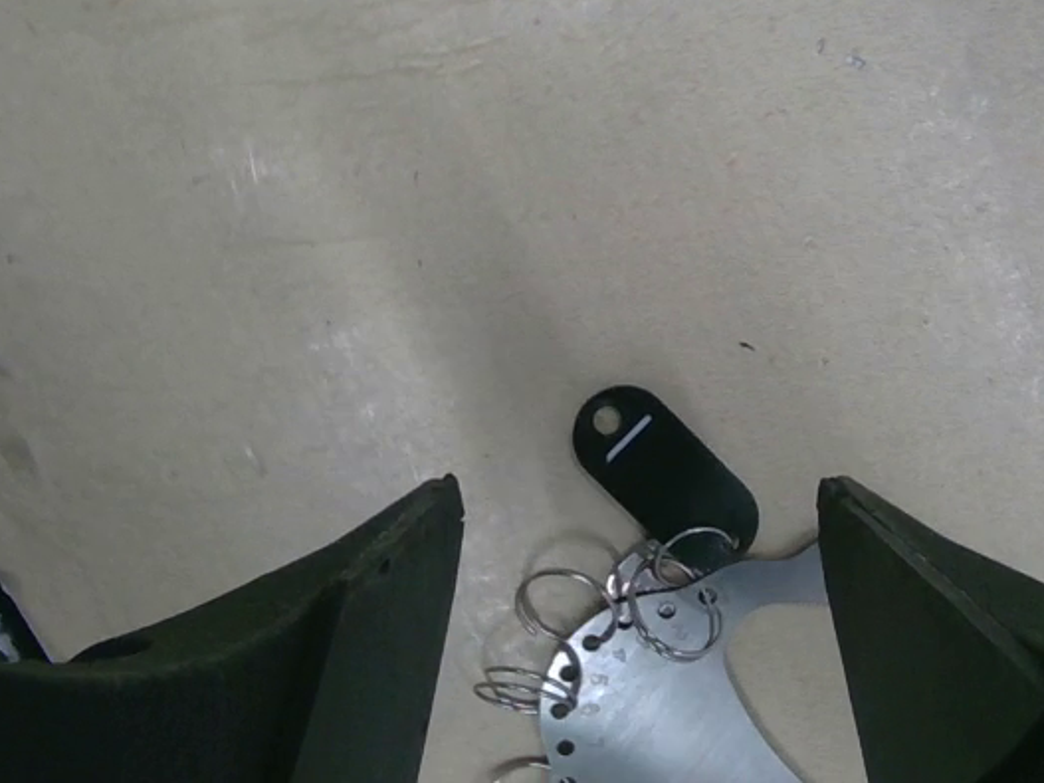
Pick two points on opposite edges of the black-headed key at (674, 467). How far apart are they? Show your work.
True size ≈ 2.3 cm
Endpoints: (627, 513), (700, 443)
Size in pixels = √((700 − 627)² + (513 − 443)²) = 101 px
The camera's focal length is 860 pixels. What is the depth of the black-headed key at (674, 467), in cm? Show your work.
Depth = focal length × true size / size in pixels = 860 × 2.3 / 101 = 19.6 cm
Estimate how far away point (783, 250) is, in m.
0.185
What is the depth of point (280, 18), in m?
0.171
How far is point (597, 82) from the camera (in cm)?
17.6
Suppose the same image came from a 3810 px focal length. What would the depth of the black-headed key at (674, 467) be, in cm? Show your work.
Depth = focal length × true size / size in pixels = 3810 × 2.3 / 101 = 86.8 cm
